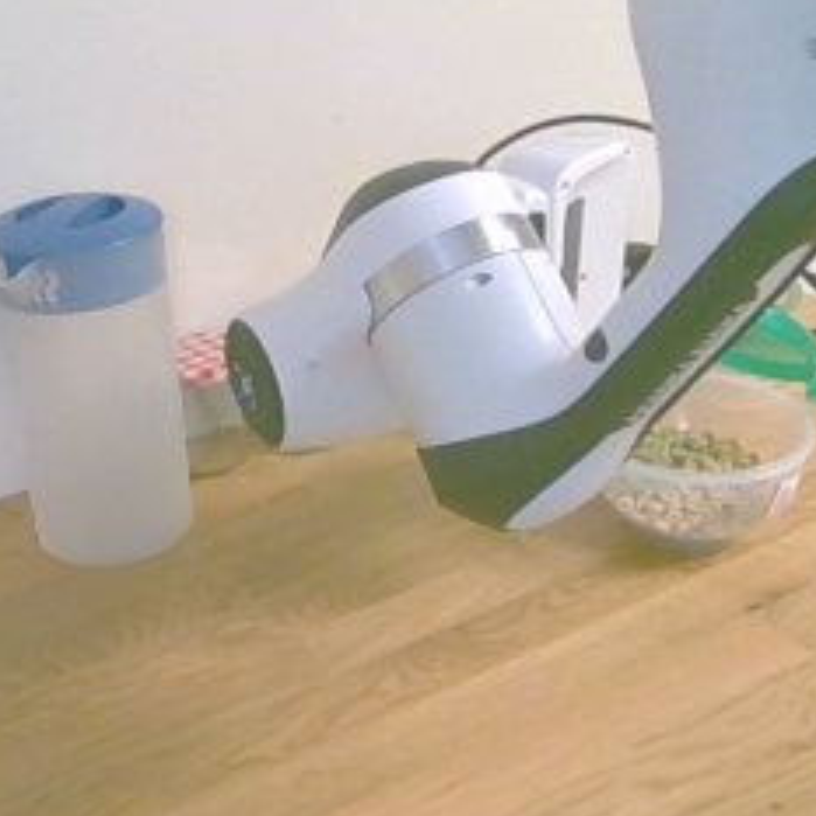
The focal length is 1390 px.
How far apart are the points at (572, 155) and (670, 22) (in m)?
0.276
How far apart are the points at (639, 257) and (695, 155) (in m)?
0.340
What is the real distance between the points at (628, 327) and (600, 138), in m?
0.258
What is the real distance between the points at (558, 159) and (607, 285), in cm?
9.5
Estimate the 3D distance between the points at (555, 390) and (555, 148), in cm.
22.5
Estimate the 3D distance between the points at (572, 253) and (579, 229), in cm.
1.5
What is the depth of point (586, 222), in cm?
78.9
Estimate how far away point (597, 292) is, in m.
0.815
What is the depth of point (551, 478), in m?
0.608
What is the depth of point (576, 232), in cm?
78.8
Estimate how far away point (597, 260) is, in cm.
80.6
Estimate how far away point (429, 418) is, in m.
0.638
